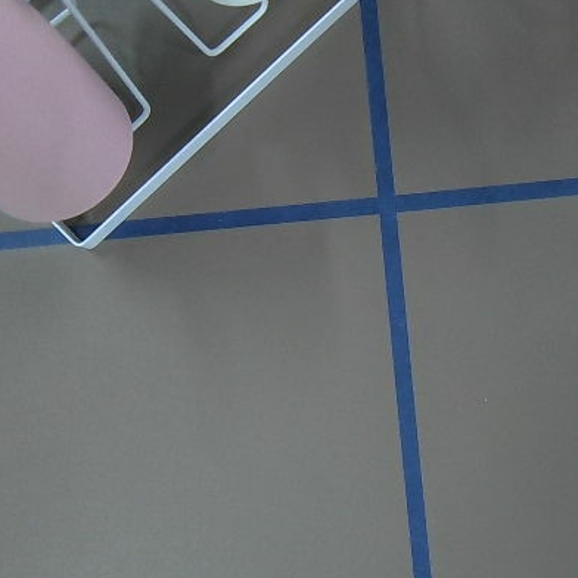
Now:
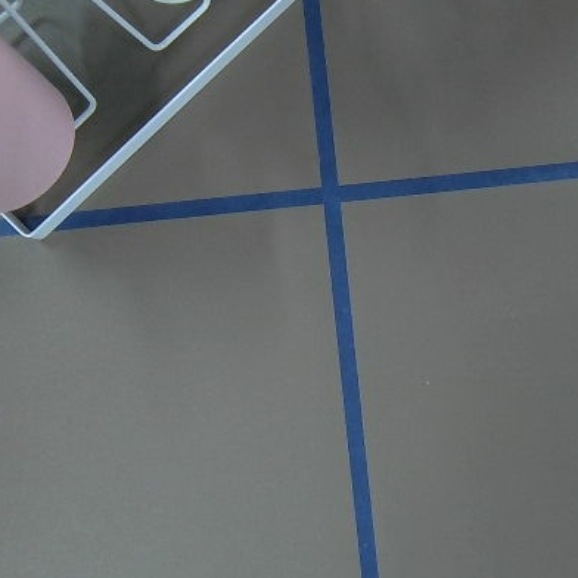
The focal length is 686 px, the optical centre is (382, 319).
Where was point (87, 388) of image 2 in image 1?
[135, 401]
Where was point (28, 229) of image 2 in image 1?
[79, 238]
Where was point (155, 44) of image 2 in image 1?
[211, 49]
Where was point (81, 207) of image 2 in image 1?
[132, 216]
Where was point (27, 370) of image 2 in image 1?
[74, 382]
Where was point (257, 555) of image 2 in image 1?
[307, 575]
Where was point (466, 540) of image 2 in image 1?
[524, 563]
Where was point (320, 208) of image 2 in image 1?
[376, 219]
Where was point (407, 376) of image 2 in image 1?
[464, 392]
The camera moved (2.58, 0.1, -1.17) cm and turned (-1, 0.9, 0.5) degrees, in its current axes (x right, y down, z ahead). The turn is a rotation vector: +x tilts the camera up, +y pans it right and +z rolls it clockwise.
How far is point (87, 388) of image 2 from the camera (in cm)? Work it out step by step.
Match in image 1: (135, 401)
Lens distortion: small
With the camera's turn undone = (135, 401) rotated by (1, -0.9, -0.5) degrees = (124, 392)
Shift in x = 124 - 87 = 37 px
Pixels from centre = 124 - 382 = -258 px
Depth = (focal length * move right - pixels from centre * move ahead) / shift = (686 * 2.58 - (-258) * (-1.17)) / 37 = (1769.88 - 301.86) / 37 = 1468.02 / 37 = 39.7 cm
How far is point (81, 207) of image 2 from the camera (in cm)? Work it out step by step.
Match in image 1: (132, 216)
Lens distortion: small
With the camera's turn undone = (132, 216) rotated by (1, -0.9, -0.5) degrees = (118, 205)
Shift in x = 118 - 81 = 37 px
Pixels from centre = 118 - 382 = -264 px
Depth = (focal length * move right - pixels from centre * move ahead) / shift = (686 * 2.58 - (-264) * (-1.17)) / 37 = (1769.88 - 308.88) / 37 = 1461 / 37 = 39.5 cm
